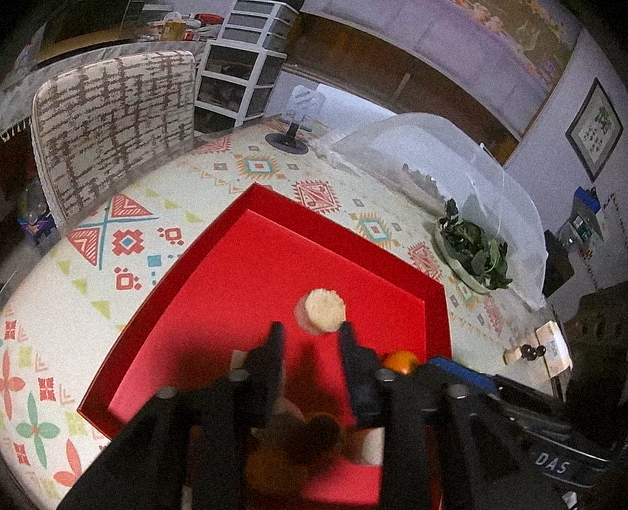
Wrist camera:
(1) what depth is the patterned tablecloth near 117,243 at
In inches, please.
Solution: 6.2
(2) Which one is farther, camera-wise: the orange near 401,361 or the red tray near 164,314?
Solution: orange
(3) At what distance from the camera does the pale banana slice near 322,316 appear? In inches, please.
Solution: 6.7
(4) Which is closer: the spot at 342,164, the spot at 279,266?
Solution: spot at 279,266
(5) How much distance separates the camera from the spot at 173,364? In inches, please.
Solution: 5.0
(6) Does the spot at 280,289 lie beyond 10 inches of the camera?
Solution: no
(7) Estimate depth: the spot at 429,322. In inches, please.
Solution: 9.3
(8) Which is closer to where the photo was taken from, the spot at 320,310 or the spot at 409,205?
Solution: spot at 320,310
